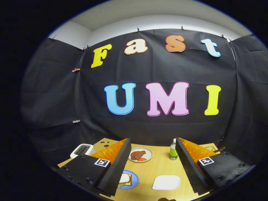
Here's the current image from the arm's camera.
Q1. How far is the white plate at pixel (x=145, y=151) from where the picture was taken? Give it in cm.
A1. 64.4 centimetres

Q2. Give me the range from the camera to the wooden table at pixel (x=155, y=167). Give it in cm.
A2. 44.3 centimetres

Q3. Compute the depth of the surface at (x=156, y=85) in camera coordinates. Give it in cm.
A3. 73.3 centimetres

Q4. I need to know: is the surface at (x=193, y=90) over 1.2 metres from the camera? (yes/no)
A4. No

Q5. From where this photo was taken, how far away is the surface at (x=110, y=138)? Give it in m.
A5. 0.965 metres

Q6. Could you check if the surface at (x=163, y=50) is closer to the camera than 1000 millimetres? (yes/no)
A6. Yes

